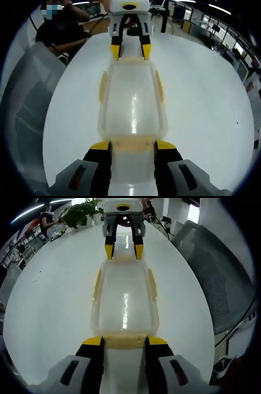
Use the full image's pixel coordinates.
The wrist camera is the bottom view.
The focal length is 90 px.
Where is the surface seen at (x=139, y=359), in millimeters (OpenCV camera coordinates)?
(16, 98, 108)

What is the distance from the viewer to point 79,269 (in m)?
0.20

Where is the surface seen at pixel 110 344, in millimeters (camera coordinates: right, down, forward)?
(-28, 69, 112)

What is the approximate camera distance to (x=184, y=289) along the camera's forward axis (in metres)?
0.18

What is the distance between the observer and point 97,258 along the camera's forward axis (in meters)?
0.23

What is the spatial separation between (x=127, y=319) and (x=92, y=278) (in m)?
0.13

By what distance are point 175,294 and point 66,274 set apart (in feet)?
0.97

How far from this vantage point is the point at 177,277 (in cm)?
19.7

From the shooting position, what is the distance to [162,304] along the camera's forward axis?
0.16 meters

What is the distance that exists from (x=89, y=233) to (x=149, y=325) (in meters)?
0.58

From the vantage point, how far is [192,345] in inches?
4.52

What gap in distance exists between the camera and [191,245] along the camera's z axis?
253 millimetres

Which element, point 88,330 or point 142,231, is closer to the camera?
point 88,330

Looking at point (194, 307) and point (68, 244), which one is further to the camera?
point (68, 244)

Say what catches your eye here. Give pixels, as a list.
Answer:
- clear plastic container [124,300]
- grey mesh chair [220,279]
- white table [53,291]
- potted plant [83,208]

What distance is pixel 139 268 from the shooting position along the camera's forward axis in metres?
0.20

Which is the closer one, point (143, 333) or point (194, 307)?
point (143, 333)

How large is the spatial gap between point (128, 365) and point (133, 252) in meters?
0.28
